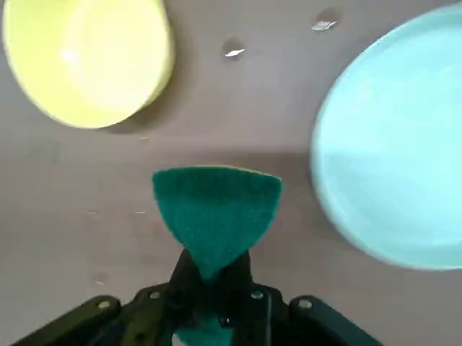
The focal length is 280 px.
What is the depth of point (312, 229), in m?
0.24
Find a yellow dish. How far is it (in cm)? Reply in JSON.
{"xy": [87, 58], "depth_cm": 23.2}
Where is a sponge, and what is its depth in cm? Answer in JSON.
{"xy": [216, 209], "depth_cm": 13.2}
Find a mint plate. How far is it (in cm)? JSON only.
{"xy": [397, 143], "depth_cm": 21.5}
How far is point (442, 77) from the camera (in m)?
0.20
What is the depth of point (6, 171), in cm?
27.3
